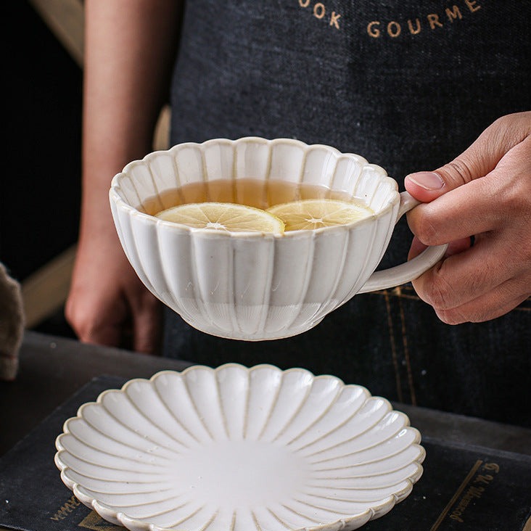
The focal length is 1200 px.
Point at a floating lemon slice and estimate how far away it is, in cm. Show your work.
Pixel: (224, 217)
Edges: (156, 214), (282, 223)
Apparent span = √((282 − 156)² + (223 − 214)²) = 126 px
Real span ≈ 5.2 cm
Depth = focal length × real span ÷ apparent span = 1200 × 5.2 ÷ 126 = 49.5 cm
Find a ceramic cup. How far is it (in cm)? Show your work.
Pixel: (249, 259)
Edges: (118, 230), (443, 250)
Apparent span = √((443 − 118)² + (250 − 230)²) = 326 px
Real span ≈ 13.0 cm
Depth = focal length × real span ÷ apparent span = 1200 × 13.0 ÷ 326 = 47.9 cm
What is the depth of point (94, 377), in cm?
65.6
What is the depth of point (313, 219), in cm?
50.3
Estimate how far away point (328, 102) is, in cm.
67.9
